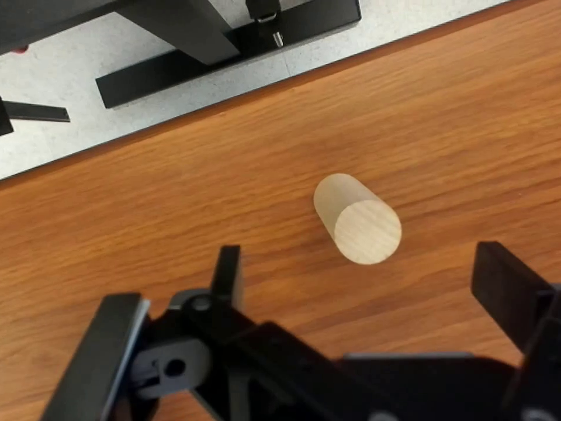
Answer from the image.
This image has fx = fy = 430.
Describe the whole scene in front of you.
You are looking down at a wood-grain tabletop with a pale wooden cylinder on it, and the black fingers of your gripper reach in from the bottom and right. Beyond the table's edge at the top is a light grey floor with some black framework or furniture legs on it.
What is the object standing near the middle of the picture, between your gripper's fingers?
It is a plain, light-coloured wooden cylinder.
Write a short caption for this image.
Gripper above a wooden peg on a table
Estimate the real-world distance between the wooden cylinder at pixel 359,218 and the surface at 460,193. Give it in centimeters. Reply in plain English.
The distance is about 8.9 cm.
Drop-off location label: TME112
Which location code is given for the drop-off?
The drop-off location code is TME112.
